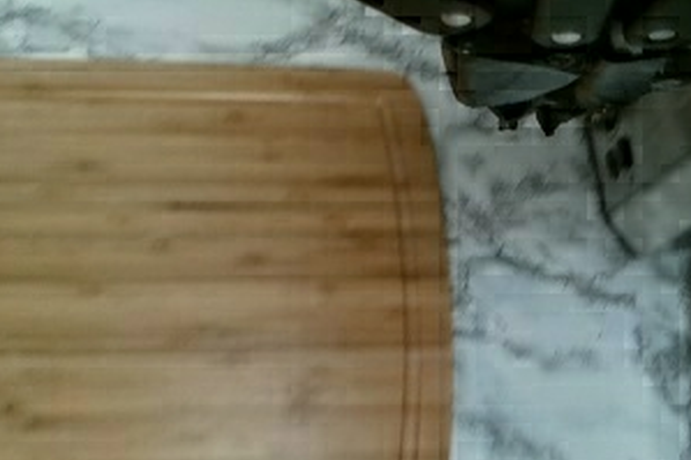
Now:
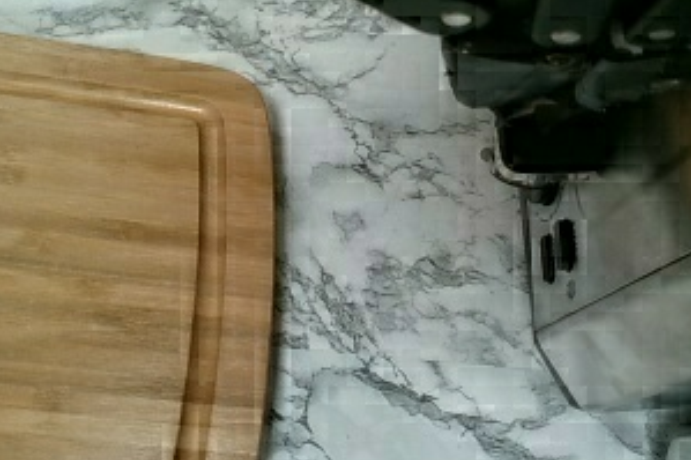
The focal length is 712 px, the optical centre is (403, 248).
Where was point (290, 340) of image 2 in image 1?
[451, 241]
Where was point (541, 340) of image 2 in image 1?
[613, 216]
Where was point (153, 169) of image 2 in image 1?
[356, 142]
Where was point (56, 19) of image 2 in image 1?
[265, 49]
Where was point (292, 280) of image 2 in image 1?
[446, 203]
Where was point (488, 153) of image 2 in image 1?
hidden
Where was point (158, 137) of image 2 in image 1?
[355, 121]
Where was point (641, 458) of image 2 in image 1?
[678, 288]
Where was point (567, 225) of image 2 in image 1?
[625, 143]
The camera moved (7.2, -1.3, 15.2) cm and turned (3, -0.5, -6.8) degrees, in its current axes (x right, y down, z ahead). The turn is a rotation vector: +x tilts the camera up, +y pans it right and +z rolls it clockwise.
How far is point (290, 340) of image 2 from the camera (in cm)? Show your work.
Match in image 1: (451, 241)
Lens distortion: small
With the camera's turn undone = (451, 241) rotated by (-3, 0.5, 6.8) degrees = (456, 284)
Parallax in x = 456 - 290 = 166 px
Pixels from centre = 456 - 403 = 53 px
Depth = (focal length · move right - pixels from centre · move ahead) / parallax = (712 · 7.2 - 53 · 15.2) / 166 = (5126.4 - 805.6) / 166 = 4320.8 / 166 = 26.0 cm
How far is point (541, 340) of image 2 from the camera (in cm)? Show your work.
Match in image 1: (613, 216)
Lens distortion: small
With the camera's turn undone = (613, 216) rotated by (-3, 0.5, 6.8) degrees = (620, 279)
Parallax in x = 620 - 541 = 79 px
Pixels from centre = 620 - 403 = 217 px
Depth = (focal length · move right - pixels from centre · move ahead) / parallax = (712 · 7.2 - 217 · 15.2) / 79 = (5126.4 - 3298.4) / 79 = 1828 / 79 = 23.1 cm
